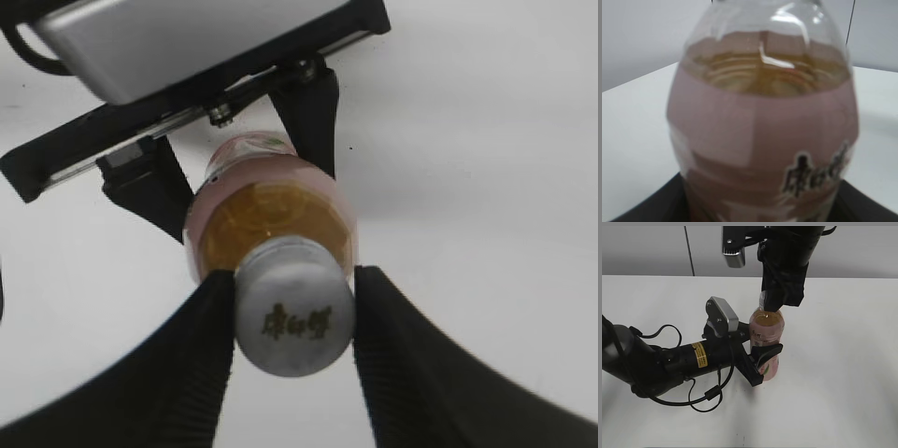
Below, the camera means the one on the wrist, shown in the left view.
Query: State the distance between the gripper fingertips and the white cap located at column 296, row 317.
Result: roughly 20 mm
